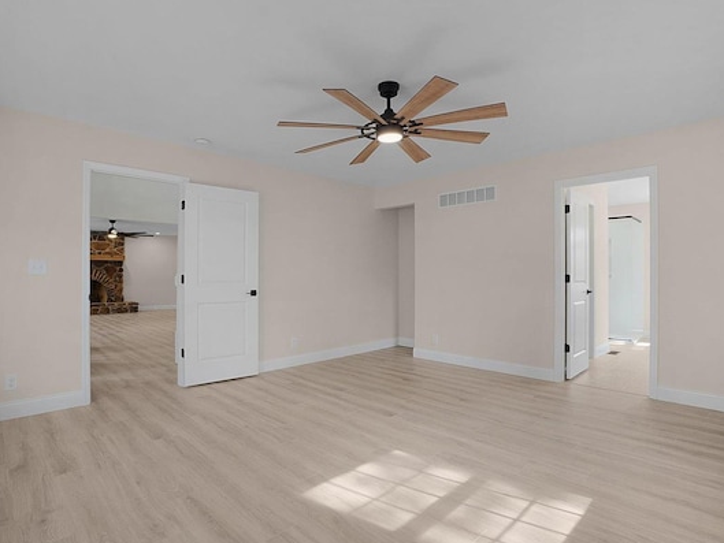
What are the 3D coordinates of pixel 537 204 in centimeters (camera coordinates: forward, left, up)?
(485, -203, 78)

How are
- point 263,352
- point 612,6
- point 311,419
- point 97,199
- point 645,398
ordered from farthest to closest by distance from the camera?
1. point 97,199
2. point 263,352
3. point 645,398
4. point 311,419
5. point 612,6

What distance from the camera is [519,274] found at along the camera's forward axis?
4.98 m

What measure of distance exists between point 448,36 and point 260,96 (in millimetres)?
1490

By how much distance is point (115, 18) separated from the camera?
2174 millimetres

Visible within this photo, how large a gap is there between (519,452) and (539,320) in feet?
7.60

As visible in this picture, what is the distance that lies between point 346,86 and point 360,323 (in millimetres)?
3968

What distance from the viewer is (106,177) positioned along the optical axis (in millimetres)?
6618

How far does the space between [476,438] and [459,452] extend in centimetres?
30

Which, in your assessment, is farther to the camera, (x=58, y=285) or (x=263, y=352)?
(x=263, y=352)

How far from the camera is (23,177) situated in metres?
3.38

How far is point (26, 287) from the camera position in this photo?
338 cm

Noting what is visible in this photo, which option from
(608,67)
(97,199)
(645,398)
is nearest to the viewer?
(608,67)

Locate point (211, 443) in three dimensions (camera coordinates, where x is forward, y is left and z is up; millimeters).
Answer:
(2860, 1072, -1224)

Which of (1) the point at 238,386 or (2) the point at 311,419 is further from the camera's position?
(1) the point at 238,386

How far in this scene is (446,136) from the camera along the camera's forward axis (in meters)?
3.17

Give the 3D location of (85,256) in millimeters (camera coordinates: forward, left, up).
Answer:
(3690, 2553, 138)

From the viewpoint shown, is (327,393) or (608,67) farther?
(327,393)

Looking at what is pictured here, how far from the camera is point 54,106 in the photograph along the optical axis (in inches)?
129

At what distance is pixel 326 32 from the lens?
2318 mm

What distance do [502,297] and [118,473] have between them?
14.1 ft

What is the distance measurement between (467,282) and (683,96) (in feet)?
9.42

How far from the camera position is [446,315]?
18.5ft
